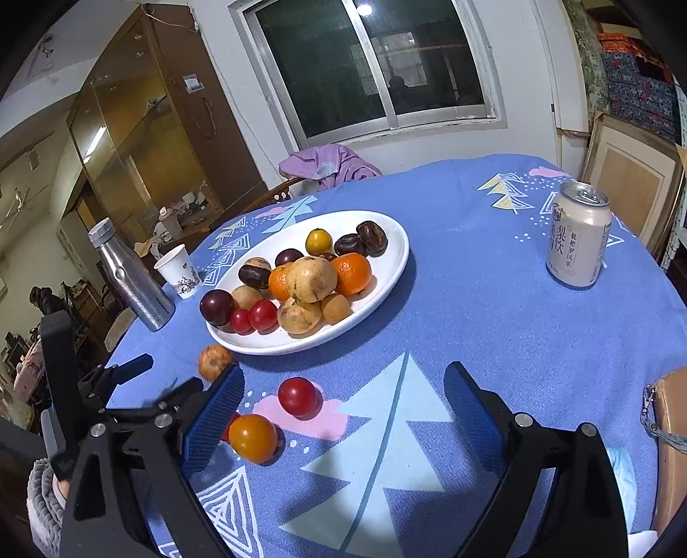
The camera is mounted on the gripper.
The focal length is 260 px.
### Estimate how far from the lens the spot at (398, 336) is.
231 millimetres.

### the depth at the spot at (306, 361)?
242 millimetres.

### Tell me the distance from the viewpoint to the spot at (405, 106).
1117 millimetres.

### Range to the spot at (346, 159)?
1016 millimetres.

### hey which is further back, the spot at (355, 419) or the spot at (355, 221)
The spot at (355, 221).

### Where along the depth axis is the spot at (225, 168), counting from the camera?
1158 millimetres.

